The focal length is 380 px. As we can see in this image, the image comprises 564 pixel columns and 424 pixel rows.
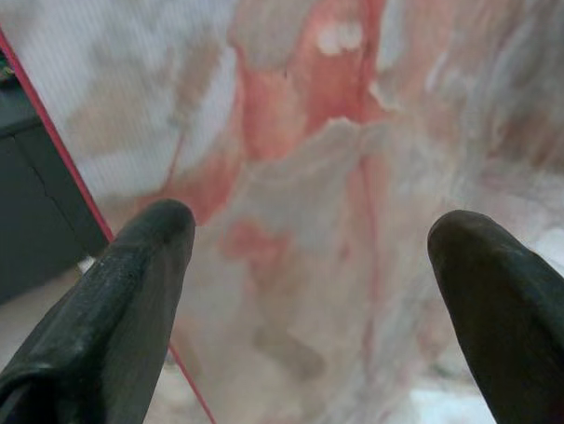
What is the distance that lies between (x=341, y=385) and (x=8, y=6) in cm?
34.0

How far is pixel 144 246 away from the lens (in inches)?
2.90

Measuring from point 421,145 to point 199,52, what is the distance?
6.58 inches

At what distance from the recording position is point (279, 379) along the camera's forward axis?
0.811 ft

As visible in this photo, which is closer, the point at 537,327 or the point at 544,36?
the point at 537,327

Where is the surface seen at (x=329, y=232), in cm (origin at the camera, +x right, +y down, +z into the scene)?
(2.6, 1.2, 21.1)

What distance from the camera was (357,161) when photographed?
20.0 centimetres

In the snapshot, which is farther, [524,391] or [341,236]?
[341,236]

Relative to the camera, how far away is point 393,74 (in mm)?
187

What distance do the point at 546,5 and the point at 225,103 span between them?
28.0 centimetres

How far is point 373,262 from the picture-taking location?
26.6 centimetres

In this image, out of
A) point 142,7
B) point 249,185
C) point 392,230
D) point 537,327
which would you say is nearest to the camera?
point 537,327

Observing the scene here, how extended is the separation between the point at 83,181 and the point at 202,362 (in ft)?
0.365

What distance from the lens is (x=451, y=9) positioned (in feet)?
0.641

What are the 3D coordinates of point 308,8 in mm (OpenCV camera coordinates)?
(10, -74, 138)

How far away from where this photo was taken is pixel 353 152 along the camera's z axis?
0.635ft

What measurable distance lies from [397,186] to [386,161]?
0.029 m

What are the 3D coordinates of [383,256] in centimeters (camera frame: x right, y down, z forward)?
(7.4, 3.3, 27.5)

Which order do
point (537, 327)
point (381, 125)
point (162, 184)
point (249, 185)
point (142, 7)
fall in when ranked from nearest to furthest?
point (537, 327) < point (142, 7) < point (162, 184) < point (249, 185) < point (381, 125)

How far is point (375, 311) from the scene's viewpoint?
0.311m

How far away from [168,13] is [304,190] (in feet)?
0.318

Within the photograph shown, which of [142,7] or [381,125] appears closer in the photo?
[142,7]

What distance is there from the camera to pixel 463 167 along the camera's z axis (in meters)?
0.303
